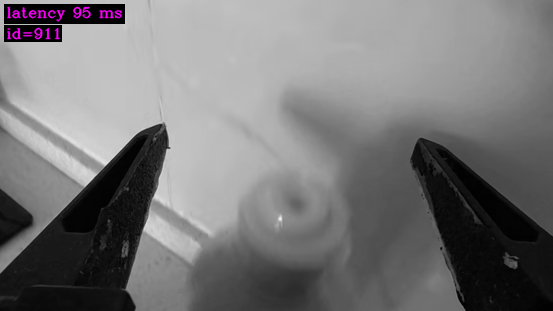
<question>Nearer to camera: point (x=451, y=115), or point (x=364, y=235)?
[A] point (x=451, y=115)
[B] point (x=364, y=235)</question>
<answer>A</answer>
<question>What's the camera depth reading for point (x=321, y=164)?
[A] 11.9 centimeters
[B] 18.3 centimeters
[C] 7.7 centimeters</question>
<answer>B</answer>
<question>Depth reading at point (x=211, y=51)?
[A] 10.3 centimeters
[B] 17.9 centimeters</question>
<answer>B</answer>
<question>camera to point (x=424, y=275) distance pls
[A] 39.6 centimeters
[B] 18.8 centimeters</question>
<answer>B</answer>
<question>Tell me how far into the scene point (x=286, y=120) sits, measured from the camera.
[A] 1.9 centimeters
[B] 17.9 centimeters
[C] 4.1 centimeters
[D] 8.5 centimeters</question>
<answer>B</answer>
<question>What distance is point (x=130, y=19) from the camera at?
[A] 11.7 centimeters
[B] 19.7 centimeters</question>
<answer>B</answer>
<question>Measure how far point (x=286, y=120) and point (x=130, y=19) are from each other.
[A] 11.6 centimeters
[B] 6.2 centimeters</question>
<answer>A</answer>
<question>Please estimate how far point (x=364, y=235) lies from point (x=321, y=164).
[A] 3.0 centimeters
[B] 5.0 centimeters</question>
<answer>B</answer>
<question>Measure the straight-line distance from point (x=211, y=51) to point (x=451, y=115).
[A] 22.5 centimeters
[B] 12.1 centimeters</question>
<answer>B</answer>
